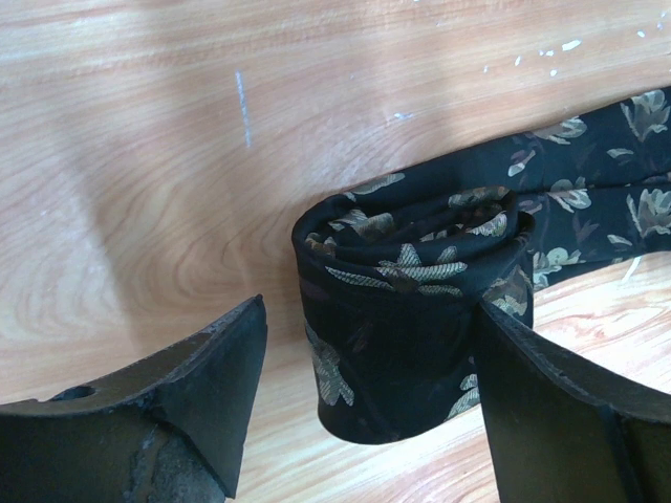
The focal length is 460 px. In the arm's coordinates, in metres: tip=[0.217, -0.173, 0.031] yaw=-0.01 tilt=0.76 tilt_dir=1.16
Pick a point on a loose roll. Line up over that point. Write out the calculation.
Loose roll: pixel (403, 304)
Going straight down, the gripper lands at: (368, 308)
Error right in the image ~ 0.001 m
Error up in the image ~ 0.010 m
Image right, in the arm's axes = (cos(yaw), sin(yaw)) = (cos(-0.01), sin(-0.01)) = (1.000, -0.010)
Image up, in the arm's axes = (-sin(yaw), cos(yaw)) = (0.010, 1.000)
Move = error right * image right + error up * image up = 0.001 * (1.000, -0.010) + 0.010 * (0.010, 1.000) = (0.001, 0.010) m
Target = tip + move = (0.217, -0.173) + (0.001, 0.010) = (0.218, -0.163) m
Length of the move = sqrt(0.001**2 + 0.010**2) = 0.010 m
Lined up before the move (within 0.02 m)? 0.010 < 0.02, so yes
